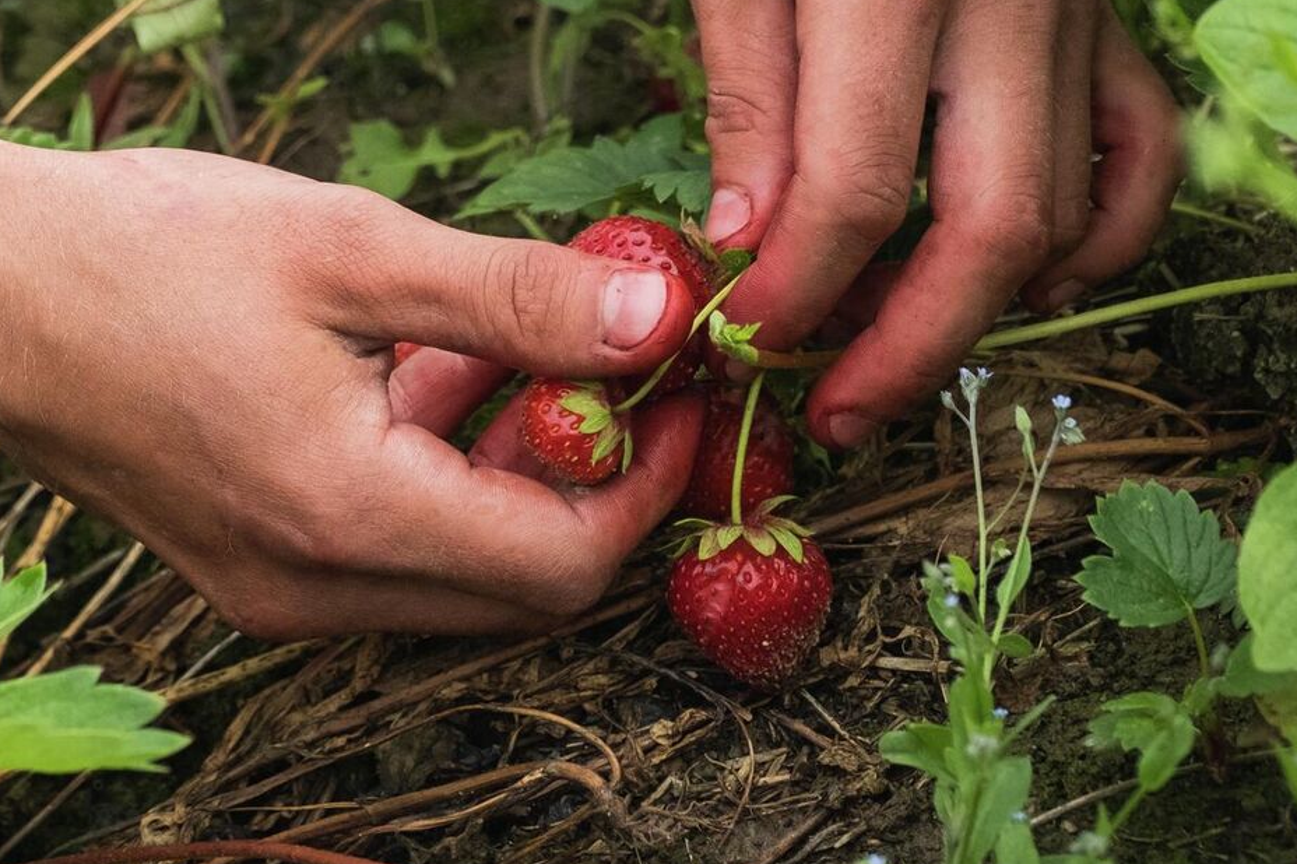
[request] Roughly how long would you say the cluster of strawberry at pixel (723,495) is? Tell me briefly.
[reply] Measured along its longest side, the cluster of strawberry at pixel (723,495) is about 8.9 cm.
